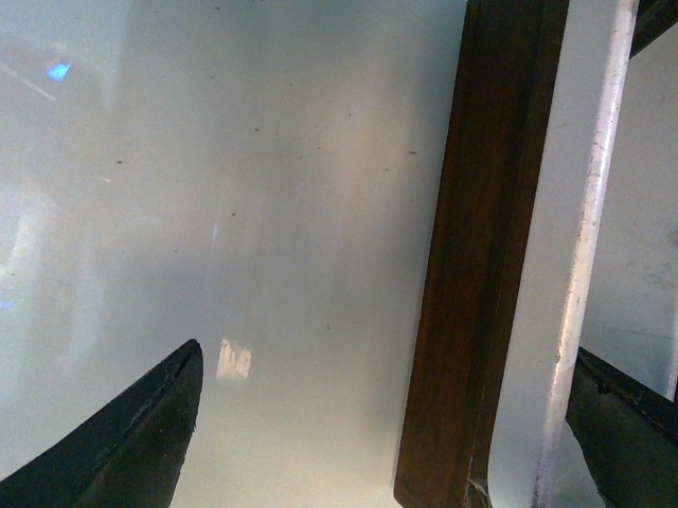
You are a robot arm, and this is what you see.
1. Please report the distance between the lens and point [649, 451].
approximately 7.4 cm
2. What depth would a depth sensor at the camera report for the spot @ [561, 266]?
approximately 8.5 cm
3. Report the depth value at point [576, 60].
approximately 9.0 cm
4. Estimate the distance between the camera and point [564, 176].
approximately 8.8 cm
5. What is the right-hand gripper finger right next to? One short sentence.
The right-hand gripper finger is next to the edge of a pale, whitish panel.
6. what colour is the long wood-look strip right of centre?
The strip is dark brown.
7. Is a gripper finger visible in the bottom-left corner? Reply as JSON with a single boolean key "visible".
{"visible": true}
